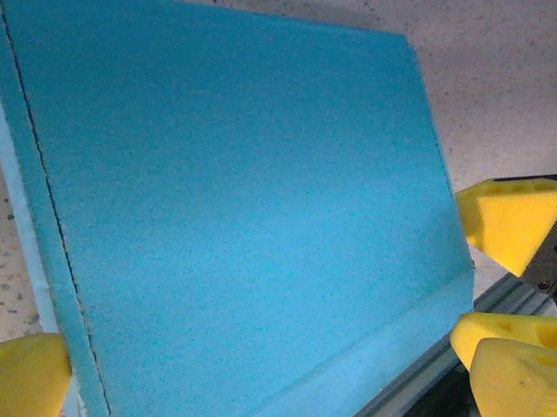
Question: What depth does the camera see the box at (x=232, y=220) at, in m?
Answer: That's 0.125 meters.

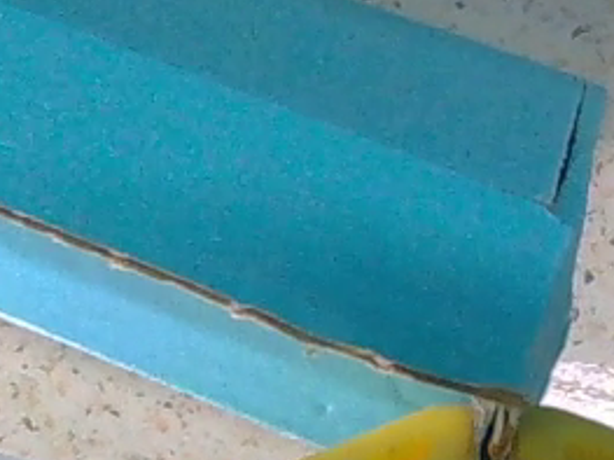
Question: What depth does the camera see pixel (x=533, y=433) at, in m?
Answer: That's 0.083 meters.

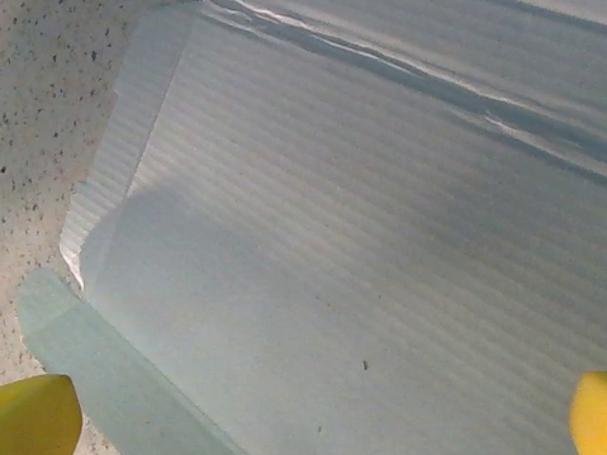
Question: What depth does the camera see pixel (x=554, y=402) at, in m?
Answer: That's 0.119 meters.

